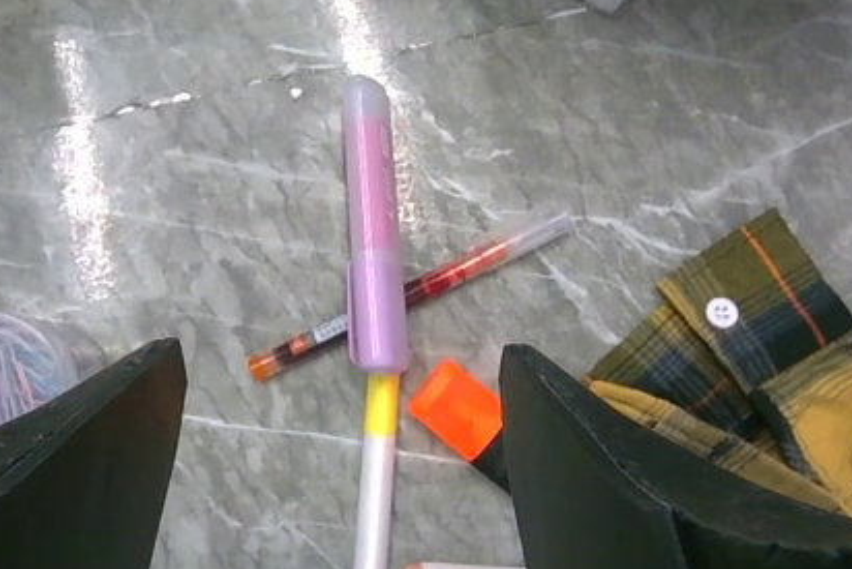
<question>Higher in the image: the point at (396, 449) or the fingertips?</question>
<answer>The fingertips</answer>
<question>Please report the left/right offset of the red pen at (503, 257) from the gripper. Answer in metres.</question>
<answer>Right 0.060 m</answer>
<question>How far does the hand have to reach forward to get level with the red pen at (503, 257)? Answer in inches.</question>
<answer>5.2 in</answer>
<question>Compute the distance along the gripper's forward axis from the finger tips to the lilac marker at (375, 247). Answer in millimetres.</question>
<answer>121 mm</answer>
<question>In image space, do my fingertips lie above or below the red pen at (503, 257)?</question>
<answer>Below</answer>
